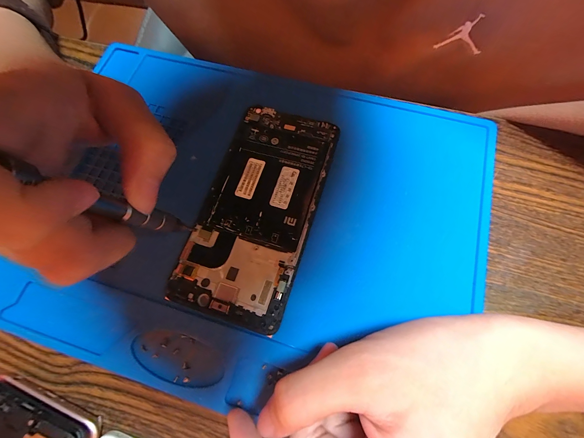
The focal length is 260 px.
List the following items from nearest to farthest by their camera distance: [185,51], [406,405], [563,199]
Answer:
[406,405], [563,199], [185,51]

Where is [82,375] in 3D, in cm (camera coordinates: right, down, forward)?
(-12.2, 9.1, 14.9)

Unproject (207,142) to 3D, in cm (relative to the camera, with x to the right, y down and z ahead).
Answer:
(-6.5, -5.9, 19.5)

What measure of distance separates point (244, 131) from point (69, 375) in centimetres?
18.7

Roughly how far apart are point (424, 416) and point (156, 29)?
2.059ft

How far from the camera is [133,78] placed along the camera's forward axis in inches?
8.35

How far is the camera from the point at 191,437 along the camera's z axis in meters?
0.138

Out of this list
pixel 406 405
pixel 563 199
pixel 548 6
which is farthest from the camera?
pixel 563 199

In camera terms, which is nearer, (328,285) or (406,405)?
(406,405)

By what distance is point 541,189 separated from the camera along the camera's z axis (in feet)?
0.569

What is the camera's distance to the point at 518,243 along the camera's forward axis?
16.3cm

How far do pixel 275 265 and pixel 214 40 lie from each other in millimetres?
224

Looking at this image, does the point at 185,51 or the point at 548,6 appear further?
the point at 185,51

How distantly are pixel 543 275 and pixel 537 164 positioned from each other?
0.257 feet

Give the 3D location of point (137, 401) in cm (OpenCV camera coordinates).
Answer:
(-8.7, 10.3, 14.4)

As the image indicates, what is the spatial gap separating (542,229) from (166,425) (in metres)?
0.256

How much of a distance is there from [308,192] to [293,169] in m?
0.021

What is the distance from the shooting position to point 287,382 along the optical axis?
0.097 meters

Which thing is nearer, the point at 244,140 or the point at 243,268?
the point at 243,268

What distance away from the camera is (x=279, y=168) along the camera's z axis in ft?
0.586

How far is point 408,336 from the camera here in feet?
0.343

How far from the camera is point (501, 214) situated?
0.559 feet

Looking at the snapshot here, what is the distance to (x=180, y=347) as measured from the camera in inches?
5.92
